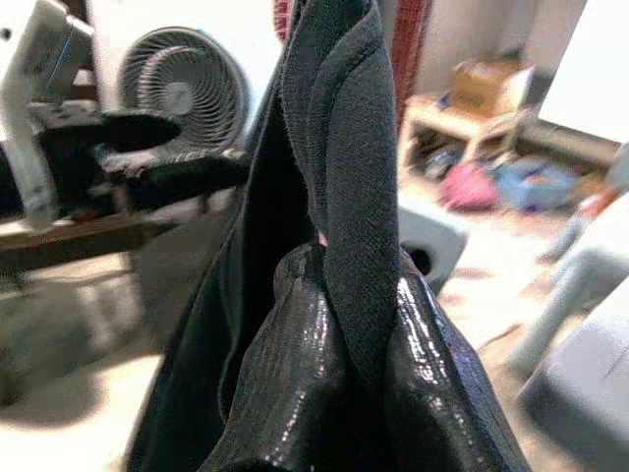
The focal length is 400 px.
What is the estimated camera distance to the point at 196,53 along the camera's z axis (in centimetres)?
83.1

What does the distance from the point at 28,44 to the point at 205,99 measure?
2.319 ft

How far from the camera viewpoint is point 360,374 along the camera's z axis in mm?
63

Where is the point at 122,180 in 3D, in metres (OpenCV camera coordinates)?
(-0.106, -0.029, 0.218)

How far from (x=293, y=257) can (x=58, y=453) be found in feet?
3.536

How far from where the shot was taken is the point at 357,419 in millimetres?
63

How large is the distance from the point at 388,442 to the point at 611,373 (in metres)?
0.242

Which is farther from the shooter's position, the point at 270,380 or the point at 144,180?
the point at 144,180

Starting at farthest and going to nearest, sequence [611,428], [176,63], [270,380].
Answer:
[176,63] → [611,428] → [270,380]

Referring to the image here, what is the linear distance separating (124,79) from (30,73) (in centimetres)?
74.3

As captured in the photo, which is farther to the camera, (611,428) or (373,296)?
(611,428)

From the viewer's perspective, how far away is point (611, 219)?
1.024 meters

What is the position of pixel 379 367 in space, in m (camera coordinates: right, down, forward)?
(0.010, 0.021, 0.062)

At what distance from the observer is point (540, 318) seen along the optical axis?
104.3cm

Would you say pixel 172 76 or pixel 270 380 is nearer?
pixel 270 380

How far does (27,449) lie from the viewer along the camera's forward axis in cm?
86.9

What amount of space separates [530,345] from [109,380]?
1118mm

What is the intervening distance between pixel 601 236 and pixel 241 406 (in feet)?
3.789

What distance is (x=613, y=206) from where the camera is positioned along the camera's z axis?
1083 mm

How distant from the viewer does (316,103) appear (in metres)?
0.070

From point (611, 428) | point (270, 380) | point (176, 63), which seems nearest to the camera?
point (270, 380)

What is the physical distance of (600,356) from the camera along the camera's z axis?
9.52 inches

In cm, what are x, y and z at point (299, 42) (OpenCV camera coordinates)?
(-0.3, -3.6, 7.6)
